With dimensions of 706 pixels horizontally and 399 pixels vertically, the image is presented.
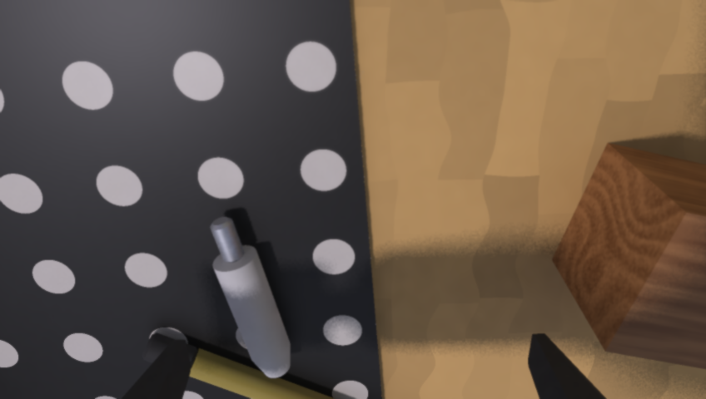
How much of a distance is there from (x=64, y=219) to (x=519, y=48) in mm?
118

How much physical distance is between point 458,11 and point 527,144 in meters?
0.036

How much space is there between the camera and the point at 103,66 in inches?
4.70

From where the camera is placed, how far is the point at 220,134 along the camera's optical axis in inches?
4.99

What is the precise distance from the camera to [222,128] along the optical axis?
12.6cm

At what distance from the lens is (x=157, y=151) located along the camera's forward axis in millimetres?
129

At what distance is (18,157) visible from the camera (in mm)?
129

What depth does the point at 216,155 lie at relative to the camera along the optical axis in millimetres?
129

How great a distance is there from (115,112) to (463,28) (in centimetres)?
8.0

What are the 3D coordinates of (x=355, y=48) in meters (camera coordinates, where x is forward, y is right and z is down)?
(0.120, 0.001, -0.033)

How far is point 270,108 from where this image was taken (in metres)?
0.124

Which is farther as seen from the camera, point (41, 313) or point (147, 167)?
point (41, 313)

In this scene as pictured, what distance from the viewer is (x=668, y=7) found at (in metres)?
0.116

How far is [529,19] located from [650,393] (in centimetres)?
12.5

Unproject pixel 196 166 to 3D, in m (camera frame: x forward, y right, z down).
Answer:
(0.131, -0.038, -0.008)

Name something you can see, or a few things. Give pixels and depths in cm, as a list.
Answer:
- plug (251, 300): 13.6 cm
- cube (641, 256): 11.0 cm

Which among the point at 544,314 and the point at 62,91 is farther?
the point at 544,314
